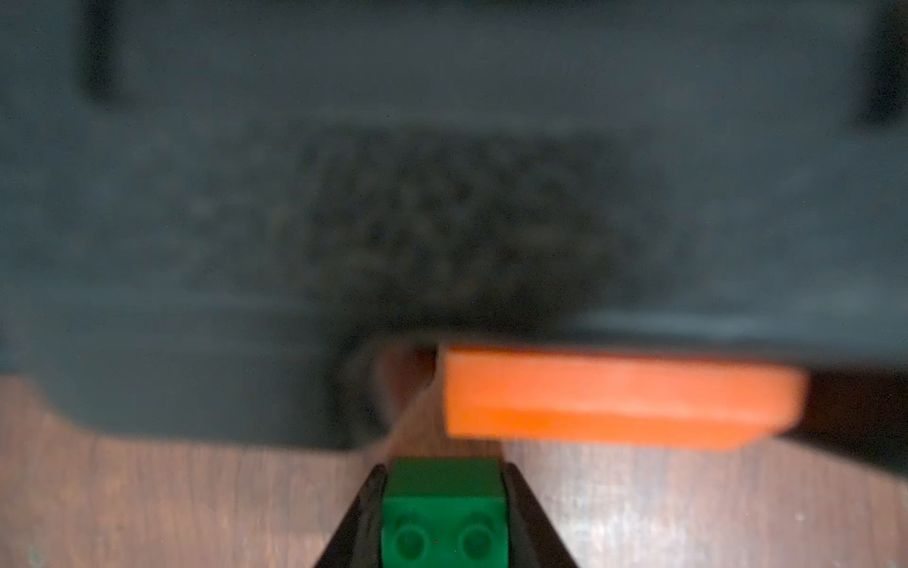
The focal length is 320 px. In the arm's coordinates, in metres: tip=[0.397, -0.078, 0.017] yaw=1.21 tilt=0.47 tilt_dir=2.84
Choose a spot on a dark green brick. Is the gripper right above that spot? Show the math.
Dark green brick: at (444, 521)
Where the gripper would land: (448, 473)
Gap right in the image: about 0.000 m
Gap up in the image: about -0.004 m
Image right, in the arm's axes = (cos(yaw), sin(yaw)) = (cos(1.21), sin(1.21)) = (0.353, 0.936)
Image up, in the arm's axes = (-sin(yaw), cos(yaw)) = (-0.936, 0.353)
Move = gap right * image right + gap up * image up = 0.000 * (0.353, 0.936) + (-0.004) * (-0.936, 0.353) = (0.004, -0.001) m
Target = tip + move = (0.397, -0.078) + (0.004, -0.001) = (0.401, -0.079) m
Distance to move = sqrt(0.004^2 + (-0.001)^2) = 0.004 m
Lined up (within 0.02 m)? 0.004 < 0.02, so yes
